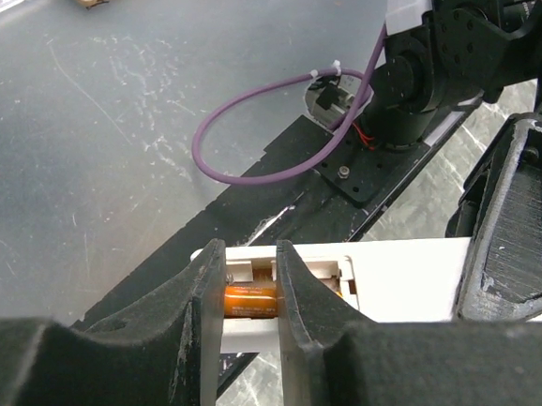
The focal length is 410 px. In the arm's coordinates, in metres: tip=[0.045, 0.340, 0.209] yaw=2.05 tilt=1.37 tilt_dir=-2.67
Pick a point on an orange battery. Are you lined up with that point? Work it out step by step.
Orange battery: pixel (251, 300)
Where the gripper would land if lowered vertically: (251, 254)
Gap right in the image ≈ 0.001 m
Gap up in the image ≈ -0.018 m
Image right, in the arm's axes = (cos(yaw), sin(yaw)) = (cos(2.05), sin(2.05)) = (-0.461, 0.887)
Image up, in the arm's axes = (-sin(yaw), cos(yaw)) = (-0.887, -0.461)
Move = gap right · image right + gap up · image up = 0.001 · (-0.461, 0.887) + (-0.018) · (-0.887, -0.461) = (0.016, 0.009) m
New position = tip + move = (0.045, 0.340) + (0.016, 0.009) = (0.061, 0.349) m
Distance to move = √(0.016² + 0.009²) = 0.018 m
Lined up (within 0.02 m)? 0.018 < 0.02, so yes
